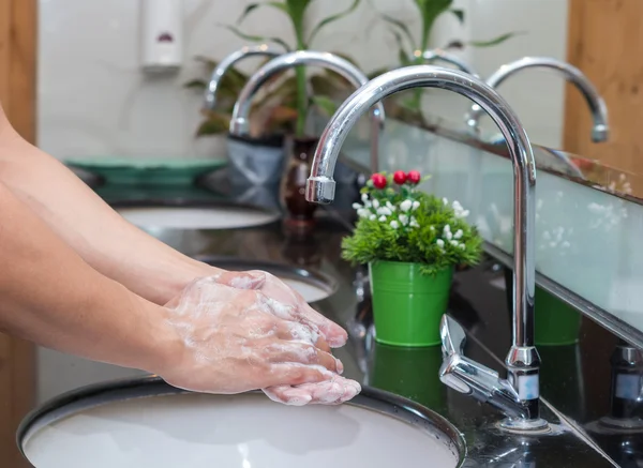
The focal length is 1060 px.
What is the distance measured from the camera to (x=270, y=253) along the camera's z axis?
6.89 feet

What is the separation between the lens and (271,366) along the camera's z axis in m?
1.07

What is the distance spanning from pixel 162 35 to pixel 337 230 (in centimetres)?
101

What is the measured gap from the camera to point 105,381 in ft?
4.16

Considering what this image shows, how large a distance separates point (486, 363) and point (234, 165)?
1777 mm

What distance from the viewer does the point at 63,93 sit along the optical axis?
3.14 metres

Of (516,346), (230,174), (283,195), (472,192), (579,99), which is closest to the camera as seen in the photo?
(516,346)

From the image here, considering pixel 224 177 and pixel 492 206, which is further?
pixel 224 177

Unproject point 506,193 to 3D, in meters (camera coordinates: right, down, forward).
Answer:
(0.26, -0.06, 1.47)

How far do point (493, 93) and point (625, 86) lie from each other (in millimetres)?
264

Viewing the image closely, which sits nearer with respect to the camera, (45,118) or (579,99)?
(579,99)

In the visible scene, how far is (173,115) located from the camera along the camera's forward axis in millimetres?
3186

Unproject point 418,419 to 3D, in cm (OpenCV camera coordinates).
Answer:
(11, 21, 118)

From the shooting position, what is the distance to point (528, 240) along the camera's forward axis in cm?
108

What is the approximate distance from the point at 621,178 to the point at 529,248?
0.42ft

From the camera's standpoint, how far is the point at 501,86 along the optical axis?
1.65 metres

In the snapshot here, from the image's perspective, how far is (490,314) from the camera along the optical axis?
58.7 inches

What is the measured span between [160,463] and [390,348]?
1.13 feet

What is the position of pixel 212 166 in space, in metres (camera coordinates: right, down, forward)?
(-0.31, -0.19, 3.04)

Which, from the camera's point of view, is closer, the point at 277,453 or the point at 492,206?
the point at 277,453

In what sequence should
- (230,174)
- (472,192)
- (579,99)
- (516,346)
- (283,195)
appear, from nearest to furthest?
(516,346)
(579,99)
(472,192)
(283,195)
(230,174)

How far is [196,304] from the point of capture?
43.3 inches

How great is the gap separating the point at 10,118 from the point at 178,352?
5.85ft
